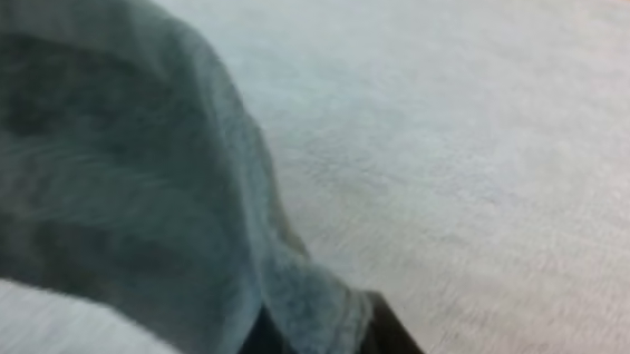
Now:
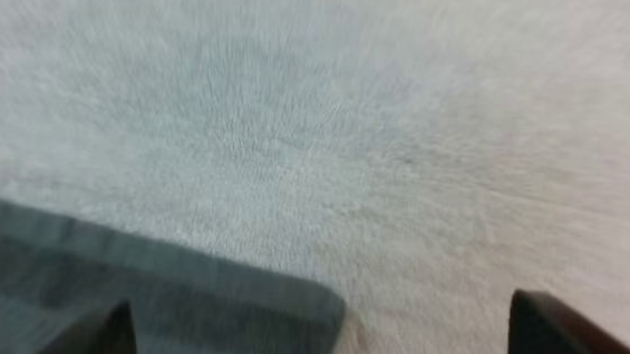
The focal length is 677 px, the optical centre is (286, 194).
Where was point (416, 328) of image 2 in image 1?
[494, 335]
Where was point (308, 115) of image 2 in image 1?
[416, 156]
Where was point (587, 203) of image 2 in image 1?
out of view
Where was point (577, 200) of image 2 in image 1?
out of view
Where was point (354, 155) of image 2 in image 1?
[451, 191]
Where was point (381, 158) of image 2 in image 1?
[474, 195]
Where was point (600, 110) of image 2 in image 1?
out of view
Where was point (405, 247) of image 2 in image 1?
[489, 268]
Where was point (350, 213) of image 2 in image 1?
[445, 236]
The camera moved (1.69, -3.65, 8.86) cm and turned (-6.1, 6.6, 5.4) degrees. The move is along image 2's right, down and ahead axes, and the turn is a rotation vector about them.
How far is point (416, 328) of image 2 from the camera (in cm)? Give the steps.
Match in image 1: (494, 335)
Lens distortion: small
Corrected for the turn = (494, 335) rotated by (6.1, -6.6, -5.4) degrees = (417, 243)
Parallax in y = 243 - 328 = -85 px
Pixels from centre = 243 - 194 = 49 px
Depth = (focal length * move down - pixels from centre * move ahead) / parallax = (677 * (-3.65) - 49 * 8.86) / (-85) = (-2471.05 - 434.14) / (-85) = -2905.19 / (-85) = 34.2 cm
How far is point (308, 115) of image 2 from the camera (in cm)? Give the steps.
Match in image 1: (416, 156)
Lens distortion: small
Corrected for the turn = (416, 156) rotated by (6.1, -6.6, -5.4) degrees = (330, 76)
Parallax in y = 76 - 115 = -39 px
Pixels from centre = 76 - 194 = -118 px
Depth = (focal length * move down - pixels from centre * move ahead) / parallax = (677 * (-3.65) - (-118) * 8.86) / (-39) = (-2471.05 - (-1045.48)) / (-39) = -1425.57 / (-39) = 36.6 cm
